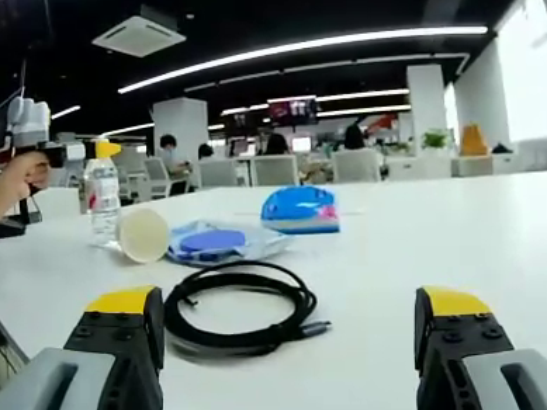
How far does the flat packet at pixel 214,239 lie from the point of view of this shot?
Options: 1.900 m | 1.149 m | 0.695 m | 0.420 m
0.420 m

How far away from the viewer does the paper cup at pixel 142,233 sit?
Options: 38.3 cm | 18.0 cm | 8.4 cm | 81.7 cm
38.3 cm

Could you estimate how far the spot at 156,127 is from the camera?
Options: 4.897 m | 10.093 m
4.897 m

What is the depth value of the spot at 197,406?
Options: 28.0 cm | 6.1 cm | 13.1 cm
13.1 cm

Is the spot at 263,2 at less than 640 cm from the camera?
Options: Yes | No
Yes

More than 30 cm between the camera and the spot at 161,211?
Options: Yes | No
Yes

